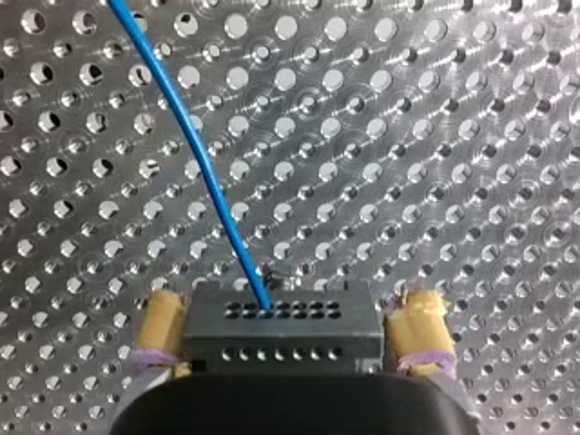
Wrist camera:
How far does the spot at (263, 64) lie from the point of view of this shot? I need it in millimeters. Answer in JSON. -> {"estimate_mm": 228}
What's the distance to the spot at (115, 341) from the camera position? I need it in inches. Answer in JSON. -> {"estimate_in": 11.0}
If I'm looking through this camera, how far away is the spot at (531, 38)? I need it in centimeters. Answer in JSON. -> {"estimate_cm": 22.9}
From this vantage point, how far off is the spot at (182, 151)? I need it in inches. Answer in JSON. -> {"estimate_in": 9.5}
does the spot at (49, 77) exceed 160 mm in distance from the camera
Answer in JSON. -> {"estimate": true}
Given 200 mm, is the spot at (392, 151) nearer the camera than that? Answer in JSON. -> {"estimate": false}
